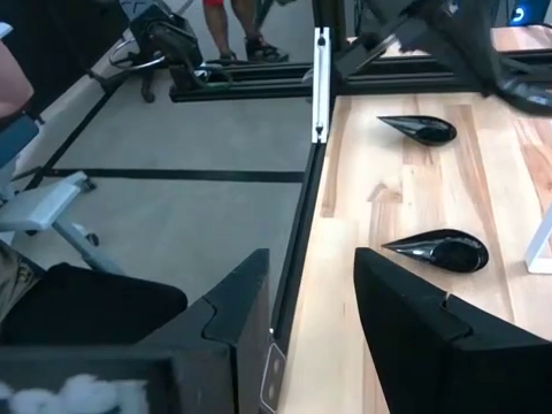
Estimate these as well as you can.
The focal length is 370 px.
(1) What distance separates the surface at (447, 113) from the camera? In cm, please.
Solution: Approx. 48.6 centimeters.
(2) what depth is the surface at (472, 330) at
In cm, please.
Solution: Approx. 6.3 centimeters.
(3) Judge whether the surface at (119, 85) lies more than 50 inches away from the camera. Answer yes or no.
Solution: Yes.
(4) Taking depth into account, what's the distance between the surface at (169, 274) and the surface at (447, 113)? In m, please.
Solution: Approx. 1.158 meters.
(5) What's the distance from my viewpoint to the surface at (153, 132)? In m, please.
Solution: Approx. 2.038 meters.
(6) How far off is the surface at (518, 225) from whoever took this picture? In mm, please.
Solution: Approx. 358 millimeters.
